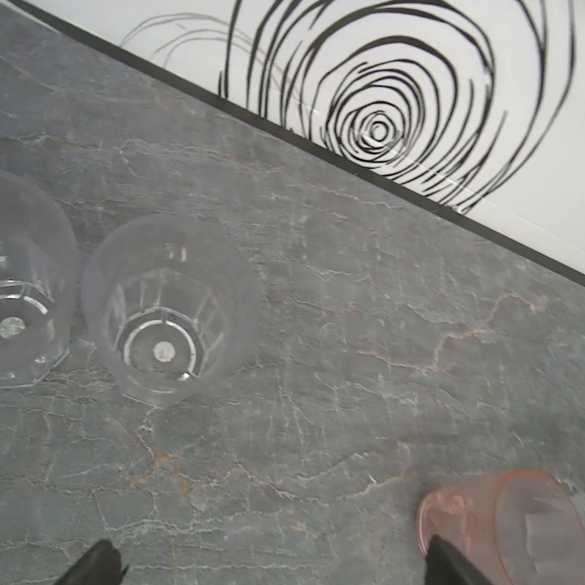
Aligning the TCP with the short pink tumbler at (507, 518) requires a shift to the right.
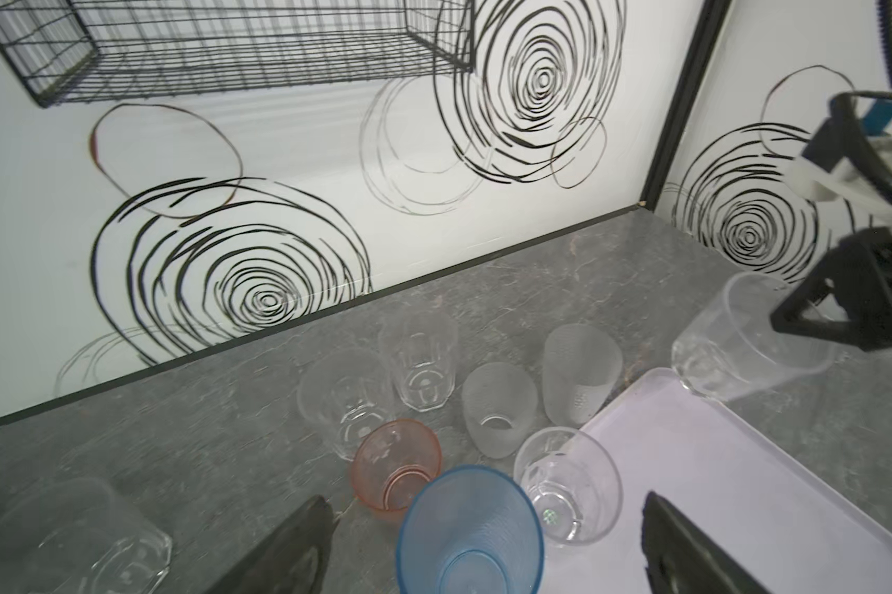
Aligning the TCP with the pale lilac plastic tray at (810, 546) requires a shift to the right.
